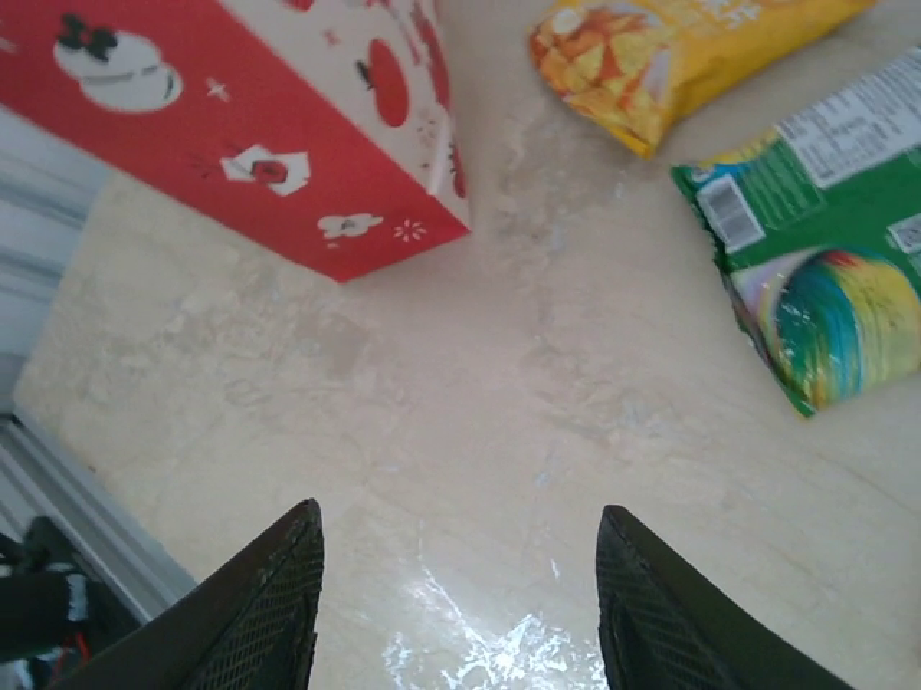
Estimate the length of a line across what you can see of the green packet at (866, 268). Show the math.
Physical size: about 12.1 cm
Edges: (797, 113), (913, 372)
Size in the image = sqrt((913 - 797)^2 + (372 - 113)^2) = 284 px
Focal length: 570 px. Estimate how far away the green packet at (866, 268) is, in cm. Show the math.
Depth = focal length * physical size / size in the image = 570 * 12.1 / 284 = 24.3 cm
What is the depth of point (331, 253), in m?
0.355
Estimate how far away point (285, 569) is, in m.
0.077
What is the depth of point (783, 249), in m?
0.239
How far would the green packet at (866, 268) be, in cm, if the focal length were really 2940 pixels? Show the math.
Depth = focal length * physical size / size in the image = 2940 * 12.1 / 284 = 125.3 cm
